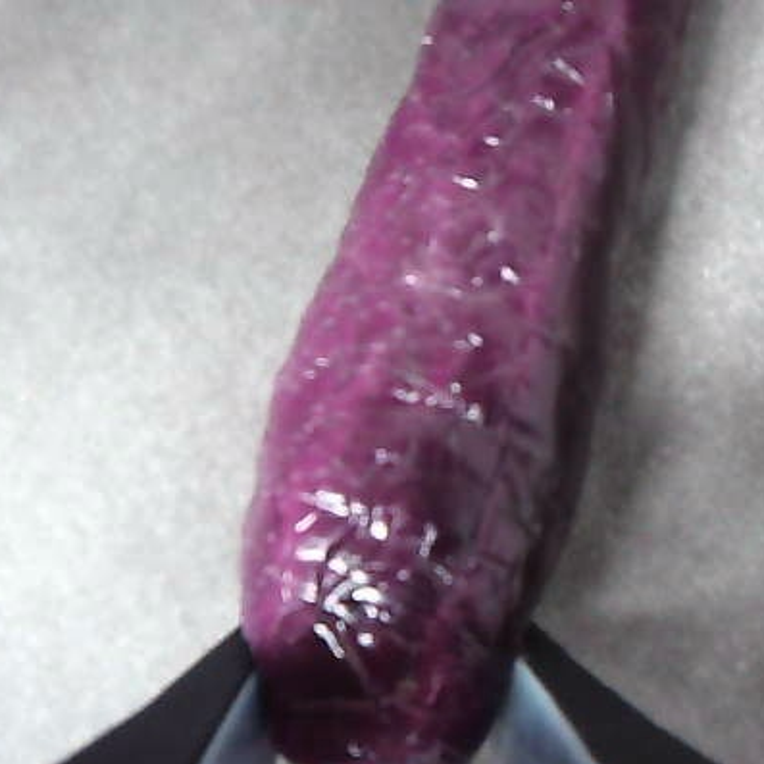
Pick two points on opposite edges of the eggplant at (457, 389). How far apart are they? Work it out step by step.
Physical size ≈ 3.6 cm
Endpoints: (289, 355), (559, 410)
Size in the image = √((559 - 289)² + (410 - 355)²) = 276 px
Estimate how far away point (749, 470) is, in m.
0.136
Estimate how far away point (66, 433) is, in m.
0.147
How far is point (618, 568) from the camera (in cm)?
13.6
